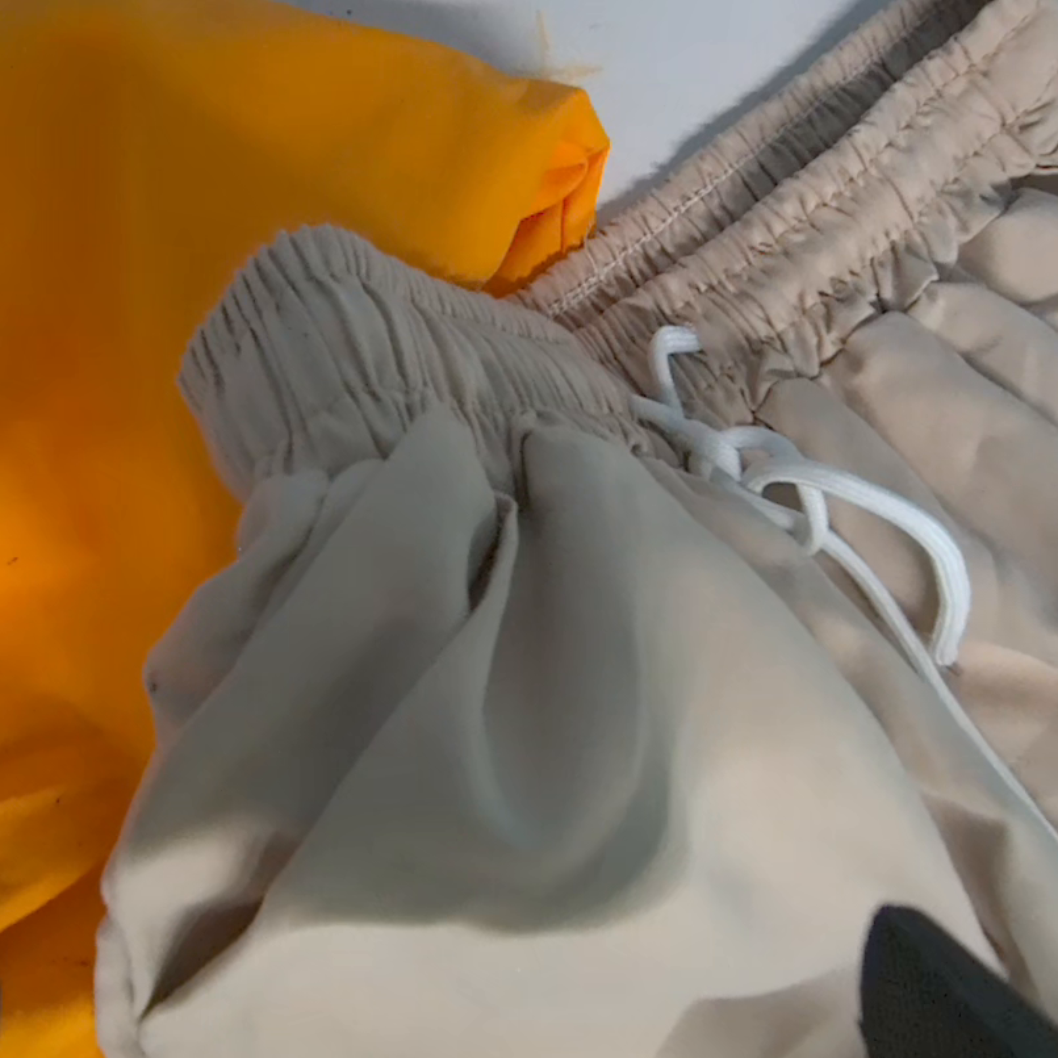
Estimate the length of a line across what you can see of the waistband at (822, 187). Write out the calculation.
Real span ≈ 6.5 cm
Opposite edges: (760, 105), (910, 303)
Span in pixels = √((910 - 760)² + (303 - 105)²) = 248 px
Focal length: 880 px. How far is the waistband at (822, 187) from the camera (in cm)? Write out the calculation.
Distance from the camera = focal length × real span / span in pixels = 880 × 6.5 / 248 = 23.1 cm
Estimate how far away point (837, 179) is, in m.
0.229
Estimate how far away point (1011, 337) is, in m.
0.225
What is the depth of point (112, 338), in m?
0.179
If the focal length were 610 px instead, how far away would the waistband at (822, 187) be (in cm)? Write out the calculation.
Distance from the camera = focal length × real span / span in pixels = 610 × 6.5 / 248 = 16.0 cm
